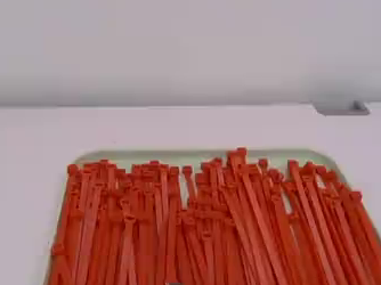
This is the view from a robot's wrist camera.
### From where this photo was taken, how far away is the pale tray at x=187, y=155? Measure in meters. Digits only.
0.463

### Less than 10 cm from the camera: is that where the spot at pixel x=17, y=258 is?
no

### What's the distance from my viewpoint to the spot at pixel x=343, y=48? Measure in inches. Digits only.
22.8

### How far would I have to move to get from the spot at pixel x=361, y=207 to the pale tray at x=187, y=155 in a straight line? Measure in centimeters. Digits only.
17.2

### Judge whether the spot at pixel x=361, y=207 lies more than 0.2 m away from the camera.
yes

